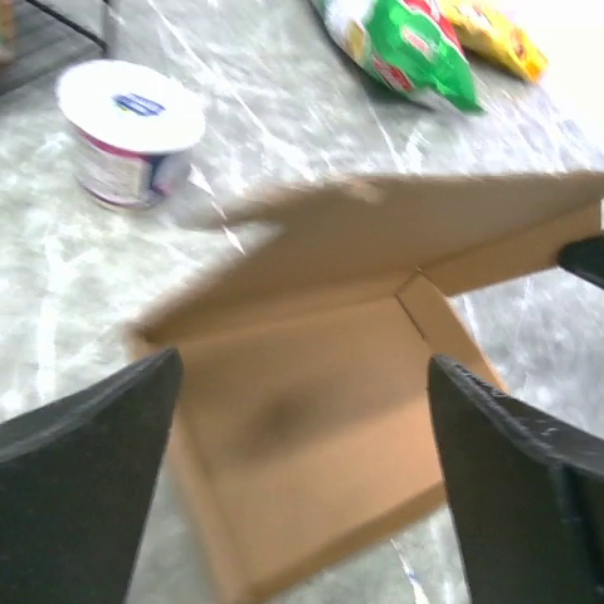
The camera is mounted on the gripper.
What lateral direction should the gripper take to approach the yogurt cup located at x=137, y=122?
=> Left.
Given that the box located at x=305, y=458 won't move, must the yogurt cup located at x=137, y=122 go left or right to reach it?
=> Right.
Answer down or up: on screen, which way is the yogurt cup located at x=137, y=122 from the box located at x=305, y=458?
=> Up.
